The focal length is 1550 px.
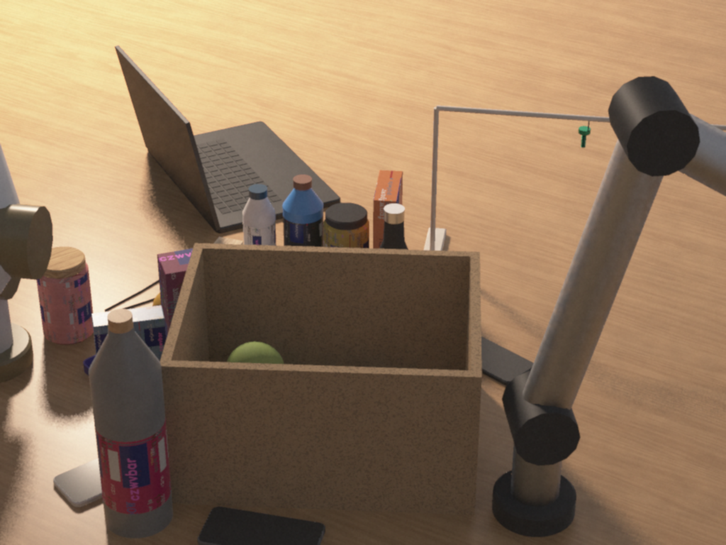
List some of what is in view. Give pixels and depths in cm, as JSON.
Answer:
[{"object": "laptop", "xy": [220, 155], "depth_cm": 285.6}]

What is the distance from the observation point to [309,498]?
79.70 inches

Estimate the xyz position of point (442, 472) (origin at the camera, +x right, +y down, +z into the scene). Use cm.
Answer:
(10.1, 25.7, 199.0)

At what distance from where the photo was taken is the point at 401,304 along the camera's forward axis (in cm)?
220.0

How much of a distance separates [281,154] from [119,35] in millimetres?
694

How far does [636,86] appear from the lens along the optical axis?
5.734 feet

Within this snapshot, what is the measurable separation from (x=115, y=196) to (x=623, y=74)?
110.6 cm

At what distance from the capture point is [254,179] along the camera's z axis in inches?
109.34

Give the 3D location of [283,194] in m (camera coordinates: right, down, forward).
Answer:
(-0.140, -0.138, 2.735)

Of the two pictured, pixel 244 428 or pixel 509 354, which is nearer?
pixel 244 428

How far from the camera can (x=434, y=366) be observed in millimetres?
2253

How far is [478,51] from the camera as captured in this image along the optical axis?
3.295m

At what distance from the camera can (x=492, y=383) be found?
7.455 feet

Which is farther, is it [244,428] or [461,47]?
[461,47]

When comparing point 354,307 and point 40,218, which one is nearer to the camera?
point 40,218

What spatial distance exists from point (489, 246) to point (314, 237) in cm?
30.9

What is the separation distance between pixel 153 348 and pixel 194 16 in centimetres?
148.6

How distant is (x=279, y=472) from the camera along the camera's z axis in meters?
2.004
